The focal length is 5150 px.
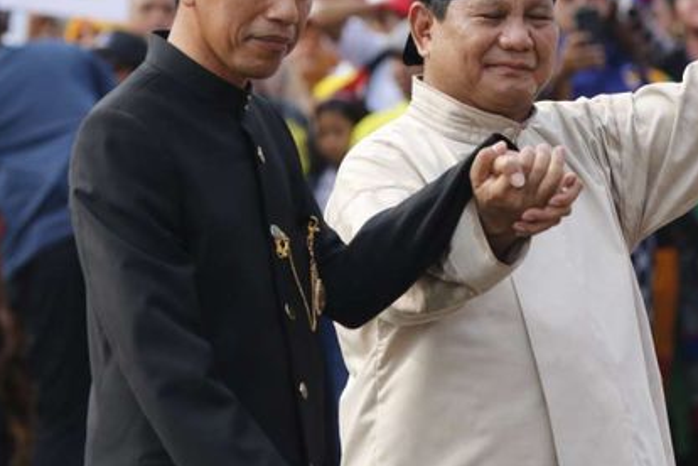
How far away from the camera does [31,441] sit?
2096cm

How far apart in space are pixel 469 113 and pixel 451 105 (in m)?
0.05

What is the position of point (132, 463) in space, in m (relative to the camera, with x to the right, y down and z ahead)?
(-0.33, 0.35, 7.87)

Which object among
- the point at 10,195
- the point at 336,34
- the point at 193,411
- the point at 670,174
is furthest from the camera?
the point at 336,34

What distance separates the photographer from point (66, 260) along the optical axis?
18567mm

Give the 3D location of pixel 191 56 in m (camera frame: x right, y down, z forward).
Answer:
(-0.25, -0.28, 8.22)

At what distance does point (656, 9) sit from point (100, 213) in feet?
48.7

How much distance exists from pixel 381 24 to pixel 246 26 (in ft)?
51.1

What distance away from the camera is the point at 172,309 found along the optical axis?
7688mm

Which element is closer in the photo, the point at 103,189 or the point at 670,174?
the point at 103,189

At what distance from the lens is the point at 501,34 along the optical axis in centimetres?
900

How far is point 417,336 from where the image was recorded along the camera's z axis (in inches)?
351

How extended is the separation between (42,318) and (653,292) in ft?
8.82

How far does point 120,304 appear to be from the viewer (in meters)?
7.70

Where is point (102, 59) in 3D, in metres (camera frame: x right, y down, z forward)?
(-0.95, -0.66, 19.76)

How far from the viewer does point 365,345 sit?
9096mm

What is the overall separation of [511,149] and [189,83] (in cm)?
52

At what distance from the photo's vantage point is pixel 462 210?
8.17 m

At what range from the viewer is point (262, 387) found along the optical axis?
26.3 feet

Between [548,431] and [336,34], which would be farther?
[336,34]

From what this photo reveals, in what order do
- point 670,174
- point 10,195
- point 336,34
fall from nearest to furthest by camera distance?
point 670,174
point 10,195
point 336,34

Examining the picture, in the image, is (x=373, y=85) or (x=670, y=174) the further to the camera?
(x=373, y=85)

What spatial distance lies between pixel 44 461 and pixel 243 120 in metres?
10.6
